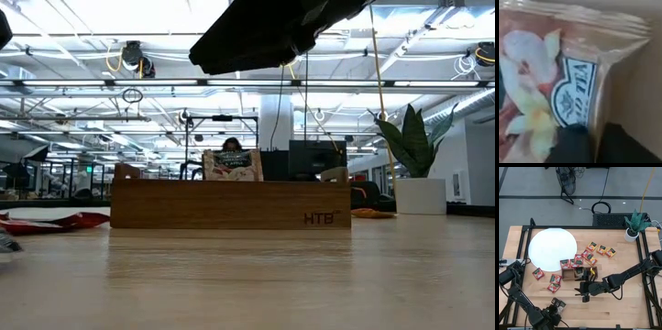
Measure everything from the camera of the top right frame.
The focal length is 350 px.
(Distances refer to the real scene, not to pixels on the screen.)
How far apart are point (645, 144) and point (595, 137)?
0.62 inches

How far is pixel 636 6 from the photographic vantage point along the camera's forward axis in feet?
0.299

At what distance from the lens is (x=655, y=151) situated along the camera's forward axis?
0.331 feet

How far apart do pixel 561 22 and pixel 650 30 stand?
0.94 inches

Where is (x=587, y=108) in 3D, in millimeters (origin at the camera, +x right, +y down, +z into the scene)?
(2, 7, 99)

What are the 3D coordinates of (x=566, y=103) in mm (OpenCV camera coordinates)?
(-4, 6, 101)

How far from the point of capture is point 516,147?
0.112 m

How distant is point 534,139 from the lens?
109mm

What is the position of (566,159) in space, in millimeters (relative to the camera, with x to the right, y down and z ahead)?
(-3, 18, 81)

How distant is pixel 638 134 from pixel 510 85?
1.60 inches

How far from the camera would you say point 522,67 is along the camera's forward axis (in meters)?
0.104

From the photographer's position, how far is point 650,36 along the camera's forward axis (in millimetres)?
91

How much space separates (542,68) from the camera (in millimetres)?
102

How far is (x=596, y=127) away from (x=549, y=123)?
1.6cm

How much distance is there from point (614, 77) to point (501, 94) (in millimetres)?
36

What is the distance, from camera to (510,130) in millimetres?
111

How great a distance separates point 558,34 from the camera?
9.8 cm
